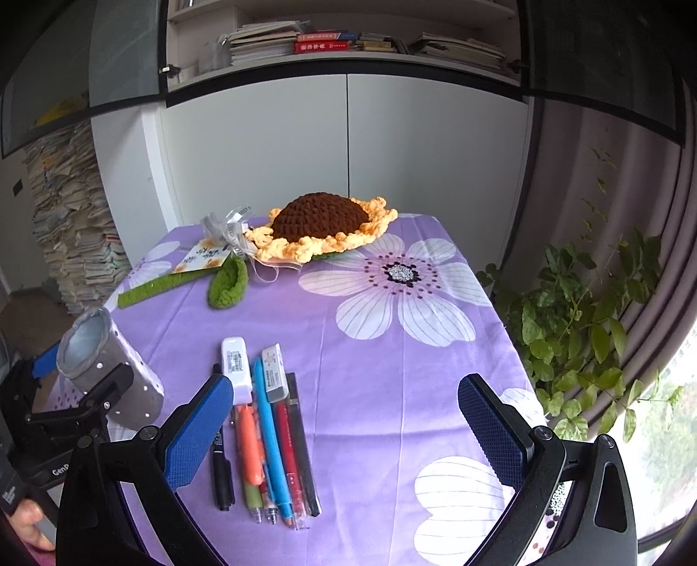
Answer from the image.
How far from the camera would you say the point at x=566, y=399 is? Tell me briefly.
14.9 in.
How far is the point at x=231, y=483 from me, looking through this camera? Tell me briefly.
About 6.0 in.
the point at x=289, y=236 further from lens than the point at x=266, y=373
Yes
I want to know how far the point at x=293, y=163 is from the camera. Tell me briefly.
Roughly 24.9 in from the viewpoint.
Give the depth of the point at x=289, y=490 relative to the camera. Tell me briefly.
Somewhere near 5.8 in.
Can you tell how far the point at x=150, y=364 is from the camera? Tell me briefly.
About 9.3 in from the camera.
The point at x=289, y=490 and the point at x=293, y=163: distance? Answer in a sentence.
I get 27.3 in.
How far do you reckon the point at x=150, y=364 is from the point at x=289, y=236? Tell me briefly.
Approximately 9.1 in.
